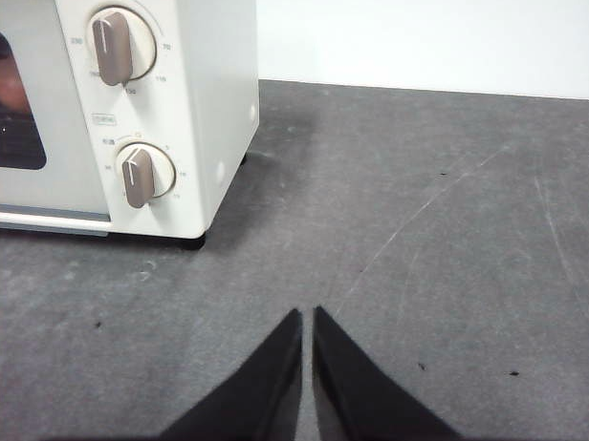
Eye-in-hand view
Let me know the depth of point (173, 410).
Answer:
about 22.1 cm
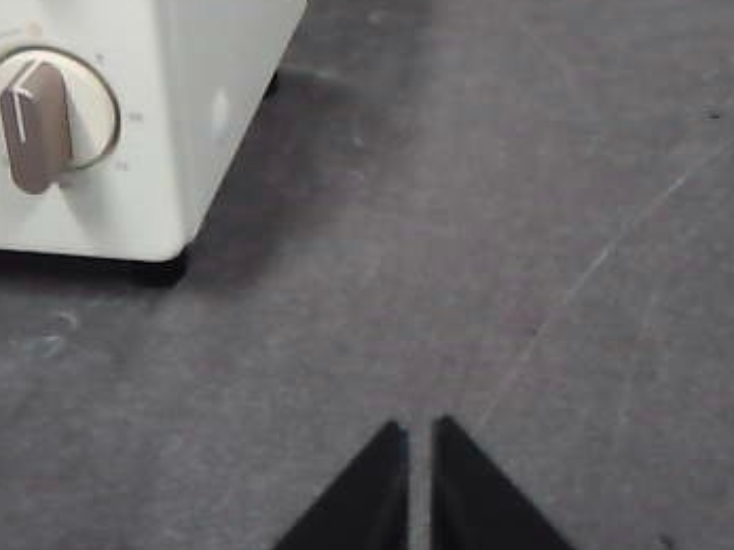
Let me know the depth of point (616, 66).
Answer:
about 47.6 cm
